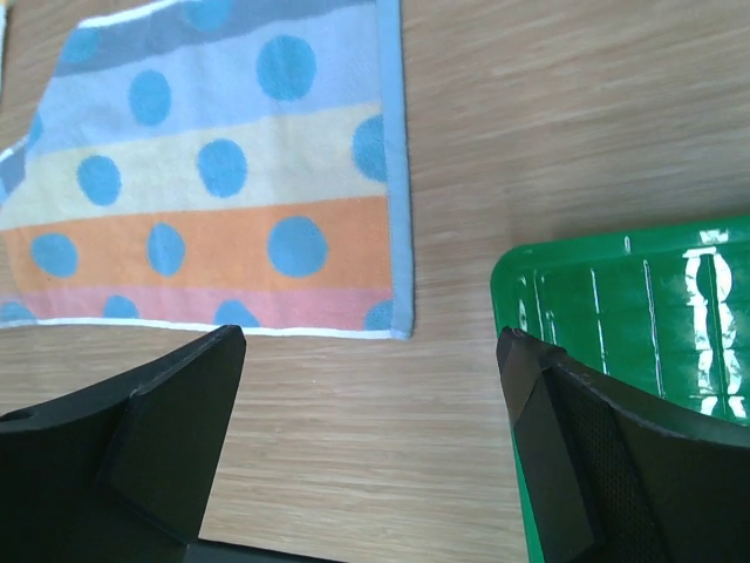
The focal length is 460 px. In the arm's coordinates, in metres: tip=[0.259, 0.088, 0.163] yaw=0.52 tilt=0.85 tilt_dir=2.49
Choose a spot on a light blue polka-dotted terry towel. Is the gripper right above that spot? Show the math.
Light blue polka-dotted terry towel: at (206, 176)
Where the gripper would land: (471, 285)
Offset right in the picture ≈ -0.206 m
Offset up in the picture ≈ 0.074 m
Picture right, in the arm's axes = (cos(yaw), sin(yaw)) = (cos(0.52), sin(0.52)) = (0.868, 0.497)
Picture up, in the arm's axes = (-sin(yaw), cos(yaw)) = (-0.497, 0.868)
Move = offset right × picture right + offset up × picture up = -0.206 × (0.868, 0.497) + 0.074 × (-0.497, 0.868) = (-0.216, -0.038) m
Goal = tip + move = (0.259, 0.088) + (-0.216, -0.038) = (0.043, 0.050) m
Length of the move = √((-0.216)² + (-0.038)²) = 0.219 m
Lined up (within 0.02 m)? 0.219 ≥ 0.02, so no
